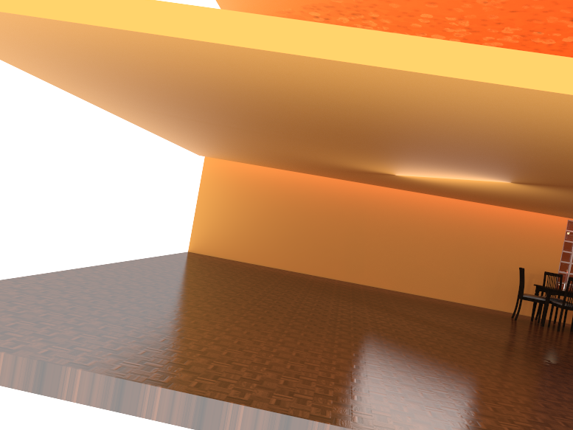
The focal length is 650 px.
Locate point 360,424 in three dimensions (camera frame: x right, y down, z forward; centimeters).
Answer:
(36, 103, 321)

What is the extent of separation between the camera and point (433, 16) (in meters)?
9.68

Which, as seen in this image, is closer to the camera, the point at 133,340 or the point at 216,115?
the point at 133,340

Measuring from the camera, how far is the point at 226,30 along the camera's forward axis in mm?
3199

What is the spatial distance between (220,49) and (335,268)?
8443mm

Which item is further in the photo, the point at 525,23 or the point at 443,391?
the point at 525,23

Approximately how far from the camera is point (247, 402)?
3.22 metres

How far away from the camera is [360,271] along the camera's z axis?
11454mm

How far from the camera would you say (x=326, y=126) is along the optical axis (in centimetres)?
533

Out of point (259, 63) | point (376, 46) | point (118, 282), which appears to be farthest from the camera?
point (118, 282)

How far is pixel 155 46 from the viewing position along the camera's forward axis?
3488 millimetres

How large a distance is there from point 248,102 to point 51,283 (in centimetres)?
242

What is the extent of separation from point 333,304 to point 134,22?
17.2 feet

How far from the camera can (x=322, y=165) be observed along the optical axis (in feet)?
29.5

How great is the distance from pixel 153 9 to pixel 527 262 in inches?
372

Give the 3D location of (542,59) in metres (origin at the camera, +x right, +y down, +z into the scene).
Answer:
(1.17, -0.71, 3.06)

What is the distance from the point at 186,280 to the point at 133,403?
439cm

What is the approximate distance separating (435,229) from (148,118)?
6.09 meters

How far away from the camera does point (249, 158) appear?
32.6 feet

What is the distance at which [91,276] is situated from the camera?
257 inches

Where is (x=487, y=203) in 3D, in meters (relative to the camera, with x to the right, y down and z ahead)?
(3.21, -0.19, 10.61)

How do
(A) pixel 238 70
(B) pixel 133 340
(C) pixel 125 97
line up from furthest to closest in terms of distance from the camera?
(C) pixel 125 97 → (B) pixel 133 340 → (A) pixel 238 70

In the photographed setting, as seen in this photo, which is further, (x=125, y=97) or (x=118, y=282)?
(x=118, y=282)
